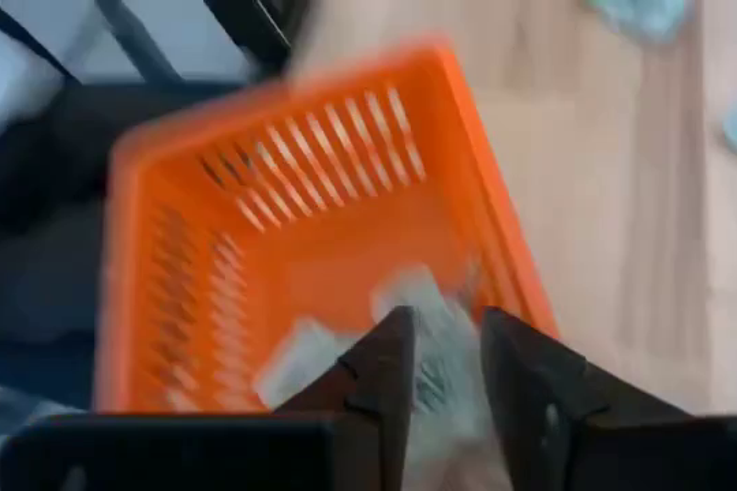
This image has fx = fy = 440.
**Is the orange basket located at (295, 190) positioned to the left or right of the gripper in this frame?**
left

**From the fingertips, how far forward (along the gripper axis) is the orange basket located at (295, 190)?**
2.8in

